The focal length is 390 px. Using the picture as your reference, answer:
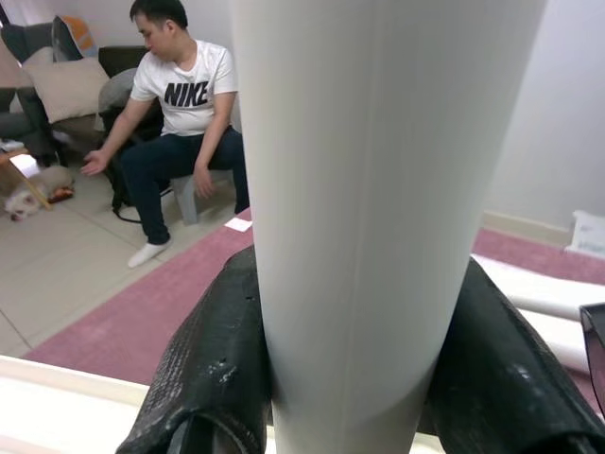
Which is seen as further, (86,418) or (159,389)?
(86,418)

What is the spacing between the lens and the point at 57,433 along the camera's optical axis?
287 millimetres

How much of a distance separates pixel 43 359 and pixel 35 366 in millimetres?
60

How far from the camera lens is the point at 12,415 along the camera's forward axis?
304 millimetres

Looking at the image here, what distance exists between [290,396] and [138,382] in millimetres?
328

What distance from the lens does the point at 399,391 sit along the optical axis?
0.202ft

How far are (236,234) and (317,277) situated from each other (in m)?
0.475

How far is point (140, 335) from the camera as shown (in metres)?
0.383

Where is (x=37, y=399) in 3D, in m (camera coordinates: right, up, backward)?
(-0.227, -0.146, -0.313)

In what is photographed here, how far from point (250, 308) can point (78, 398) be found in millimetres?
329

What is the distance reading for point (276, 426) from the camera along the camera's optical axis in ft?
0.257

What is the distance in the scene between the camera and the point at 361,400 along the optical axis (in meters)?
0.062

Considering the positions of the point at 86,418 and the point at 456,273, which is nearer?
the point at 456,273

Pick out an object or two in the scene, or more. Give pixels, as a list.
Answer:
- person [179,133]
- small dog [56,177]

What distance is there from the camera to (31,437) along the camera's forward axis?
11.27 inches

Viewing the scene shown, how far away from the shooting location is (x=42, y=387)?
1.048 ft

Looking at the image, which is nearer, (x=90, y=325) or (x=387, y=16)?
(x=387, y=16)

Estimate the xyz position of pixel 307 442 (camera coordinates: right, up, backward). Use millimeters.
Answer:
(0, -41, -71)
